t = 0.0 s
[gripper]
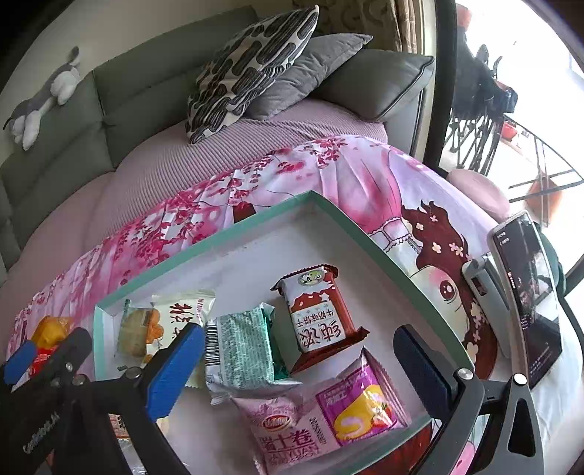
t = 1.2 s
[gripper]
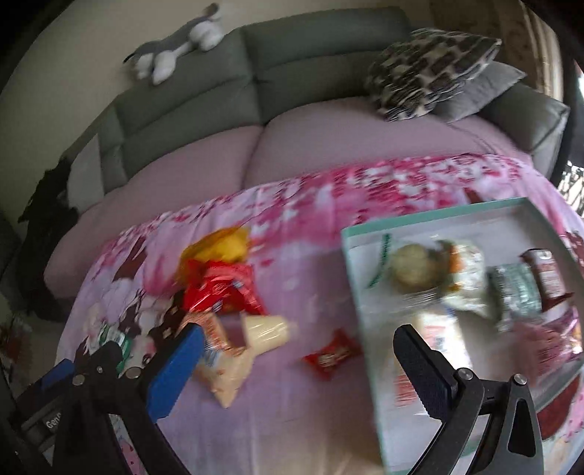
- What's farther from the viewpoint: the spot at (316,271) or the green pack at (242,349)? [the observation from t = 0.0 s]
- the spot at (316,271)
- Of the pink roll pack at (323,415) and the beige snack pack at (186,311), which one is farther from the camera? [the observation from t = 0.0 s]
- the beige snack pack
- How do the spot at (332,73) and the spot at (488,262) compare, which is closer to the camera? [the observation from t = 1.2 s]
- the spot at (488,262)
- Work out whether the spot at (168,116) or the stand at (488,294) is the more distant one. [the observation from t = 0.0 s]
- the spot at (168,116)
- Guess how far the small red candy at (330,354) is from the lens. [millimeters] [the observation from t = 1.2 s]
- 160 mm
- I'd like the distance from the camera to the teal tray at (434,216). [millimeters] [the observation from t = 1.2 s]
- 217 mm
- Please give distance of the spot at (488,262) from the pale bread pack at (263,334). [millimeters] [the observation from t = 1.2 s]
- 242 mm
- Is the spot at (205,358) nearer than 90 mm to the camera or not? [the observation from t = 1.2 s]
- no
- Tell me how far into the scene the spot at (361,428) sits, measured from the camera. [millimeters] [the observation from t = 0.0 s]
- 87 mm
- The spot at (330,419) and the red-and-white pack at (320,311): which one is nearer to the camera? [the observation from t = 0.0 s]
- the spot at (330,419)
